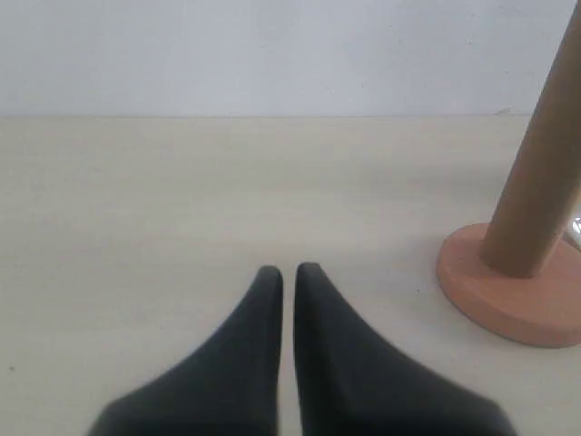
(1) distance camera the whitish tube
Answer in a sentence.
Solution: I can't find the whitish tube in this picture.
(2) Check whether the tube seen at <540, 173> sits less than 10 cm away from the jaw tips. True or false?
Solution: false
